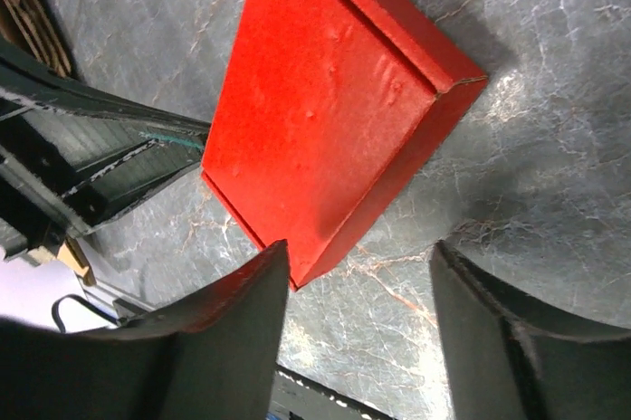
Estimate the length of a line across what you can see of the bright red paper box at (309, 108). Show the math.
Real size ≈ 8.5 cm
Edge pixels: (234, 44), (402, 187)
Size in the image = √((402 − 234)² + (187 − 44)²) = 221 px
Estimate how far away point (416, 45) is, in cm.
10.6
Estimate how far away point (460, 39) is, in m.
0.122
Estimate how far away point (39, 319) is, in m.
0.636
